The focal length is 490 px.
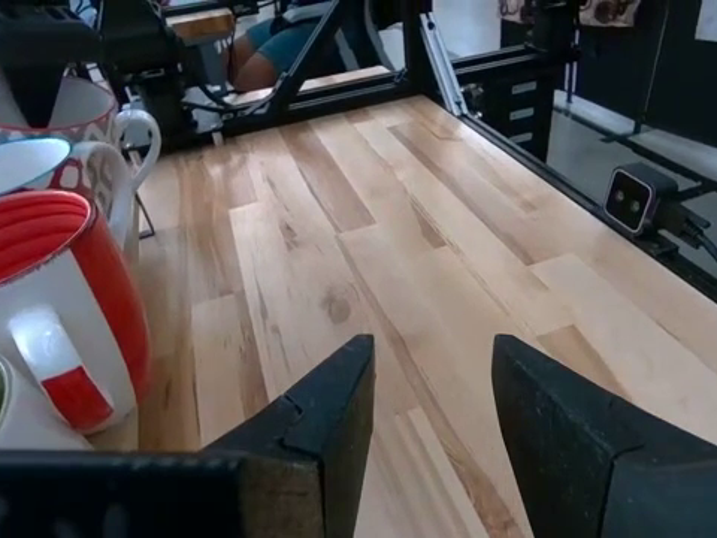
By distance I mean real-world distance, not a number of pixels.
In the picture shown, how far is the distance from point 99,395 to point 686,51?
95.65 inches

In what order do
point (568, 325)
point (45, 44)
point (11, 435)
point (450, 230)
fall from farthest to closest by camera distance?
point (450, 230) → point (568, 325) → point (45, 44) → point (11, 435)

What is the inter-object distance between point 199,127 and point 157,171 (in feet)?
0.300

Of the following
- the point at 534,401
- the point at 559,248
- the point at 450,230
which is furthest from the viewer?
the point at 450,230

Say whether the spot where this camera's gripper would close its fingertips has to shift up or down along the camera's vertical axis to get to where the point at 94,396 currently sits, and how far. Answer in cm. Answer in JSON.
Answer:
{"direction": "down", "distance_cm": 3.0}

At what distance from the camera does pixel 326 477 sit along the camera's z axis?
5.9cm

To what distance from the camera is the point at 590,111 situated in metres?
2.484

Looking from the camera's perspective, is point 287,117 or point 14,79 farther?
point 287,117

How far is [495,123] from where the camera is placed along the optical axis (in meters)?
0.773

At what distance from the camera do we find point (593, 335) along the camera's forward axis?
319 mm

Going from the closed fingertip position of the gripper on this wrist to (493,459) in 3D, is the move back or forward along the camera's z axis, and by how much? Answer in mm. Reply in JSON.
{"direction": "forward", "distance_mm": 152}

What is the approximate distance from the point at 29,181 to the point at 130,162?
430 millimetres

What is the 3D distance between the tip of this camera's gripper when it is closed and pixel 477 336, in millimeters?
236

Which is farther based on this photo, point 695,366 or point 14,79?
point 14,79

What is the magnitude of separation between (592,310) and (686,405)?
89mm

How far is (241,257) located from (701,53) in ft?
7.245

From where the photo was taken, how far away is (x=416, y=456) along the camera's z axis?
0.269 meters

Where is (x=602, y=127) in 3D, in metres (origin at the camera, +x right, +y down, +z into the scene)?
(1.225, -0.709, 2.334)

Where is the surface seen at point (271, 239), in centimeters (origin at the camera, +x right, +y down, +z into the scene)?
(-8.2, -2.8, 46.8)

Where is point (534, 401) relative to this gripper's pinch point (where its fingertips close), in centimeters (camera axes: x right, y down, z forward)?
(1.1, 0.2, -2.9)

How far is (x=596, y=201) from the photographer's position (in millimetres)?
435

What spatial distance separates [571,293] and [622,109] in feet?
7.986

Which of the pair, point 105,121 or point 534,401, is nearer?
point 534,401

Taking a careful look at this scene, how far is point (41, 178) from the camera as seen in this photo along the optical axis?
26.3 centimetres

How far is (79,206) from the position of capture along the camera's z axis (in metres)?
0.239

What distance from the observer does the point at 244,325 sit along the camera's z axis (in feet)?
1.238

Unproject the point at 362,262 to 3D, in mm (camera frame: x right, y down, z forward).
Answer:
(4, -6, 420)
